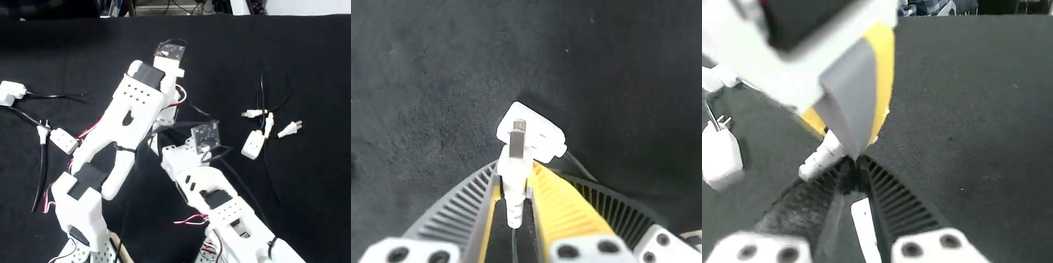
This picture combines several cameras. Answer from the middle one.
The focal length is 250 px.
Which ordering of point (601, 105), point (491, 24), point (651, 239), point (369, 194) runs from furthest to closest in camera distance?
point (369, 194), point (601, 105), point (491, 24), point (651, 239)

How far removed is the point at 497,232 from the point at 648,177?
0.152 meters

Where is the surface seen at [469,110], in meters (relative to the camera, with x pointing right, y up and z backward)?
(-0.041, 0.014, -0.200)

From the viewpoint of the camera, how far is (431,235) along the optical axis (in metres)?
0.077

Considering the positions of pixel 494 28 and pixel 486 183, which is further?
pixel 494 28

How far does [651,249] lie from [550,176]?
5.3cm

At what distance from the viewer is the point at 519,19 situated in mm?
176

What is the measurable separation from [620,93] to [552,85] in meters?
0.054

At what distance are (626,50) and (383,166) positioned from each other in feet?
0.718

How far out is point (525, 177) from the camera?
11.7 centimetres

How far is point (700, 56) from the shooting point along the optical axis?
0.188 meters

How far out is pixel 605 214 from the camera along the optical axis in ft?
0.378

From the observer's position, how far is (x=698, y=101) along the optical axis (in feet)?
0.657

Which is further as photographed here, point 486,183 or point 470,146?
point 470,146

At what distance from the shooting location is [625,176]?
22.4 cm

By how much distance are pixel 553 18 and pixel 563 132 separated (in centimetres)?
8.8

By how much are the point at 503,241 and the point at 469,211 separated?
18.1 cm

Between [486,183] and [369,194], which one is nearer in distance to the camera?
[486,183]

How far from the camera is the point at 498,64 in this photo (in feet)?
0.613

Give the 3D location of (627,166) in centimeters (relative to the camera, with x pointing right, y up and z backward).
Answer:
(9.4, -3.3, -22.0)

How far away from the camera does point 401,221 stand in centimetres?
23.9

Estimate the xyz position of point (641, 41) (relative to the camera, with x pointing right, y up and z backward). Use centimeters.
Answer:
(8.8, 6.4, -18.3)

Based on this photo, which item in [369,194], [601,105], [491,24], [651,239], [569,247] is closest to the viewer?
[569,247]
